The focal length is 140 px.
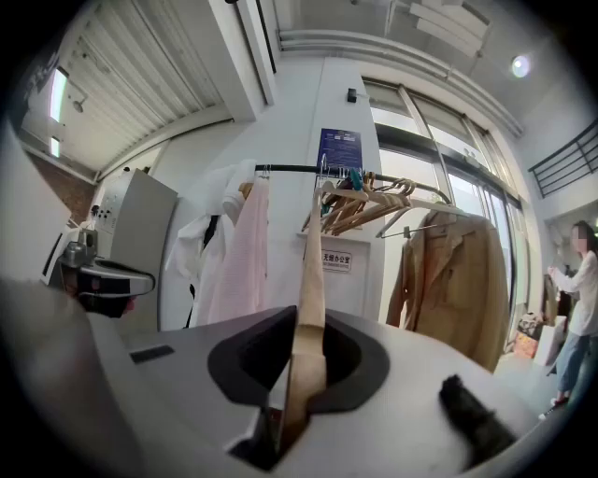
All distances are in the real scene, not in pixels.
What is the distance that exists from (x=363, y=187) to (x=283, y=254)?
54.9 cm

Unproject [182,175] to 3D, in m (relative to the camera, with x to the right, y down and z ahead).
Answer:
(-1.146, -0.608, 1.083)

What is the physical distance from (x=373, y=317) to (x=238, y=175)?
920 mm

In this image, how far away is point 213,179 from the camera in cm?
47.7

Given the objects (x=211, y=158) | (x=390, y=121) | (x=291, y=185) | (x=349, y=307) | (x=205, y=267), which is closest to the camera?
(x=205, y=267)

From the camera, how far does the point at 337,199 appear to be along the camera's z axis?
21.39 inches

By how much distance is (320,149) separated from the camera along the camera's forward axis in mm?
900

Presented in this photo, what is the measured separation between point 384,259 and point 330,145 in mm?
846

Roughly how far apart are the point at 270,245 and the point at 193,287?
1.447ft

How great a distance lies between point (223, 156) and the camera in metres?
1.045

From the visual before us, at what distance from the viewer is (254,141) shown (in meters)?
1.033

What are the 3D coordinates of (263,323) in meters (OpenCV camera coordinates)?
(-0.021, 0.051, 0.076)

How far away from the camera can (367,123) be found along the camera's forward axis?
93.9 centimetres

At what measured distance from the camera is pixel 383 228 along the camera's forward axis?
639 mm

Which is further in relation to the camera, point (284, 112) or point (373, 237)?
point (284, 112)

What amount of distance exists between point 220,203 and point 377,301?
2.837ft

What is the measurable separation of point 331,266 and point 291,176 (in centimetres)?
60.6

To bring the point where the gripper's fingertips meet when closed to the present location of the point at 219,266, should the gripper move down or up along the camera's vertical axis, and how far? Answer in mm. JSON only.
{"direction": "down", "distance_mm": 45}

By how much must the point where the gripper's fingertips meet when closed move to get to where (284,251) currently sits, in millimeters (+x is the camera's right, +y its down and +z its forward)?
(-77, 23, 670)

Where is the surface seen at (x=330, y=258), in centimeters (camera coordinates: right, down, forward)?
(16.6, 11.0, 75.1)

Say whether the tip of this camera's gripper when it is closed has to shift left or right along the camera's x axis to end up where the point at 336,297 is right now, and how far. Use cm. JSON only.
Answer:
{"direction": "right", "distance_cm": 20.1}

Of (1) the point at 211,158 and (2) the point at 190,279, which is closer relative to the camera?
(2) the point at 190,279

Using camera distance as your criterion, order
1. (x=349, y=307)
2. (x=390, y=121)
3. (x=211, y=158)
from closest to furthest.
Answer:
(x=349, y=307)
(x=211, y=158)
(x=390, y=121)

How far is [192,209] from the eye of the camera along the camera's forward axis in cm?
95.7

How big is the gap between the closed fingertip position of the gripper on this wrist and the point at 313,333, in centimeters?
3.4

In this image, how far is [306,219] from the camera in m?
0.794

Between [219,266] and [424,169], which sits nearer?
[219,266]
